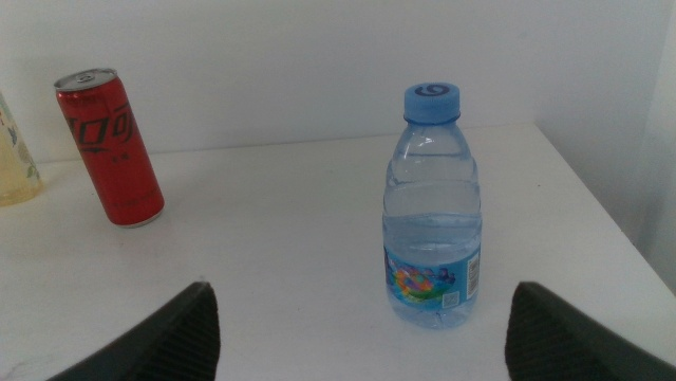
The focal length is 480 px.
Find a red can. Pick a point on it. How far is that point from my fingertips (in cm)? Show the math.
Where the fingertips would meet: pixel (364, 316), depth ≈ 11.9 cm
Red can: pixel (92, 100), depth ≈ 42.2 cm
Forward = object depth - fingertip depth = 42.2 - 11.9 = 30.3 cm
Right of the fingertips ≈ -22.2 cm
Down from the fingertips ≈ -11.0 cm
Total distance = √(forward² + right² + down²) = √(30.3² + (-22.2)² + (-11.0)²) = 39.1 cm
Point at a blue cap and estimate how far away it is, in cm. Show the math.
Location: (430, 98)
Edges: (405, 103), (458, 103)
Apparent span = 458 - 405 = 53 px
Physical span ≈ 2.8 cm
Depth = focal length · physical span / apparent span = 480 · 2.8 / 53 = 25.4 cm
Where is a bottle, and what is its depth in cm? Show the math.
Location: (430, 199)
Edges: (383, 205), (480, 205)
Apparent span = 480 - 383 = 97 px
Physical span ≈ 5.8 cm
Depth = focal length · physical span / apparent span = 480 · 5.8 / 97 = 28.7 cm
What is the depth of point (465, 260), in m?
0.297
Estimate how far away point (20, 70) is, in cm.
60.9
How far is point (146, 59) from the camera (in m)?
0.597
